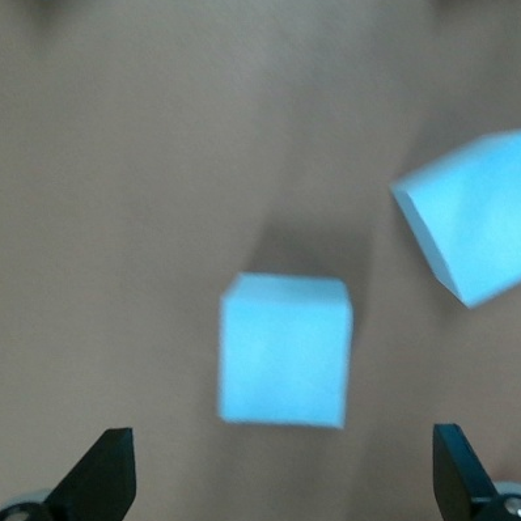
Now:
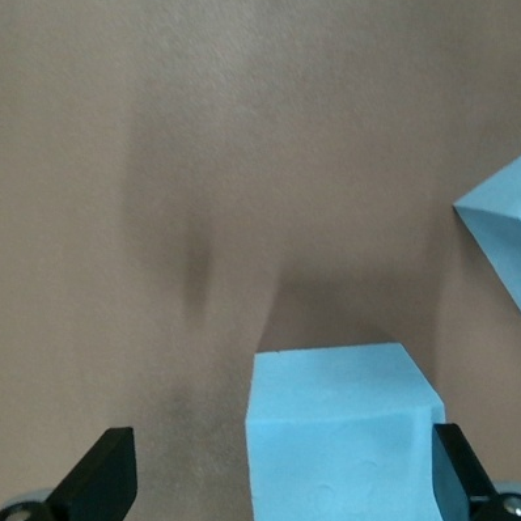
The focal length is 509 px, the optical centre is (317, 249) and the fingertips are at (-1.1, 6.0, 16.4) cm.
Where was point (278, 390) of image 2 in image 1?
[248, 290]
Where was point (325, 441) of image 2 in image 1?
[273, 321]
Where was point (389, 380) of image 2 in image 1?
[324, 295]
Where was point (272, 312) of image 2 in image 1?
[256, 247]
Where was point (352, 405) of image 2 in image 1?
[295, 303]
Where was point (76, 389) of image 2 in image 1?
[119, 285]
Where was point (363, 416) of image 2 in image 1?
[301, 310]
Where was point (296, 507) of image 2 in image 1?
[251, 364]
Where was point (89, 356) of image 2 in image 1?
[130, 263]
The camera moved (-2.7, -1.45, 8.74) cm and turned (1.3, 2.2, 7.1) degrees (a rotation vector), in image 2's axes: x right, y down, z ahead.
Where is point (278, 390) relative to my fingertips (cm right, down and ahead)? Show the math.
Match in image 1: (248, 290)
Lens distortion: small
Without the rotation = (248, 290) rotated by (-1.3, -2.2, -7.1) degrees = (234, 311)
Parallax in y = 311 - 390 = -79 px
Pixels from centre = 311 - 249 = 62 px
Depth = (focal length * move down - pixels from centre * move ahead) / parallax = (509 * (-1.45) - 62 * 8.74) / (-79) = (-738.05 - 541.88) / (-79) = -1279.93 / (-79) = 16.2 cm
Right of the camera = (x - centre x) * depth / focal length = (278 - 317) * 16.2 / 509 = -1.2 cm
Down from the camera = (y - centre y) * depth / focal length = (390 - 249) * 16.2 / 509 = 4.5 cm
From the fingertips = (right, down, depth) - fingertips = (-1.2, 4.5, 16.2) - (-1.1, 6.0, 16.4) = (-0.1, -1.5, -0.2) cm
Between the fingers? maybe
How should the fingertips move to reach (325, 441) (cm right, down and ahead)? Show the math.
Match in image 1: (273, 321)
Lens distortion: small
Without the rotation = (273, 321) rotated by (-1.3, -2.2, -7.1) degrees = (263, 339)
Parallax in y = 339 - 441 = -102 px
Pixels from centre = 339 - 249 = 90 px
Depth = (focal length * move down - pixels from centre * move ahead) / parallax = (509 * (-1.45) - 90 * 8.74) / (-102) = (-738.05 - 786.6) / (-102) = -1524.65 / (-102) = 14.9 cm
Right of the camera = (x - centre x) * depth / focal length = (325 - 317) * 14.9 / 509 = 0.2 cm
Down from the camera = (y - centre y) * depth / focal length = (441 - 249) * 14.9 / 509 = 5.6 cm
From the fingertips = (right, down, depth) - fingertips = (0.2, 5.6, 14.9) - (-1.1, 6.0, 16.4) = (1.3, -0.4, -1.5) cm
Between the fingers? yes
